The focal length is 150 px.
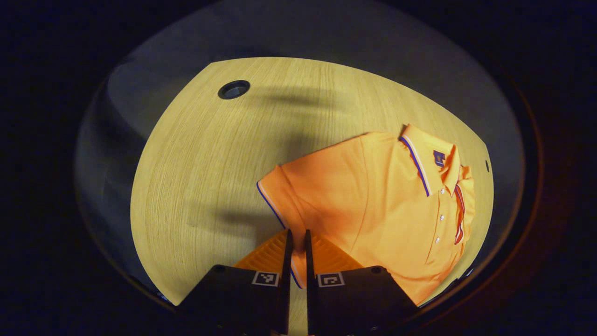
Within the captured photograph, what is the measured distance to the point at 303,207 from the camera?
0.509 ft

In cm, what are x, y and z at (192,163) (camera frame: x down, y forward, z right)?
(-1.3, 17.2, -14.9)

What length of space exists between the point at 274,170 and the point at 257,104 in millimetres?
127

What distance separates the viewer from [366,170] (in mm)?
170

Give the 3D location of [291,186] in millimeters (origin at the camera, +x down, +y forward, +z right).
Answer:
(19, 161, -8)

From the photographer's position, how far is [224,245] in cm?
14.4

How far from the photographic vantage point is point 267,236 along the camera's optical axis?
150 millimetres

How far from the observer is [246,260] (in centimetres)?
8.3

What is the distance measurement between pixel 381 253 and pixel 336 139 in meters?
0.179

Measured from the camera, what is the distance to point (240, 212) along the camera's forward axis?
0.157 metres

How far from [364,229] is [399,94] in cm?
31.6

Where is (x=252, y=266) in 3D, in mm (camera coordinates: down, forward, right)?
(72, 77, -31)

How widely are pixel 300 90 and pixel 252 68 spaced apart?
0.140 m

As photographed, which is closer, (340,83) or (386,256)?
(386,256)

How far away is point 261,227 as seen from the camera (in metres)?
0.153

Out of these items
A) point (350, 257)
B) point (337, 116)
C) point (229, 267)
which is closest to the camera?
point (229, 267)

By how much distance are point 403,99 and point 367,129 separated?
0.543ft

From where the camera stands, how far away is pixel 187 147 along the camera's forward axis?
179mm

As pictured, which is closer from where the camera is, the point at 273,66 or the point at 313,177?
the point at 313,177

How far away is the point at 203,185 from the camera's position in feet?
0.539

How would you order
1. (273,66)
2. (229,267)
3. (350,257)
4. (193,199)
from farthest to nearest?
(273,66) > (193,199) > (350,257) > (229,267)

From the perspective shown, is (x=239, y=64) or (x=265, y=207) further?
(x=239, y=64)

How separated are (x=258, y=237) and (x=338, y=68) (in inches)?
14.65
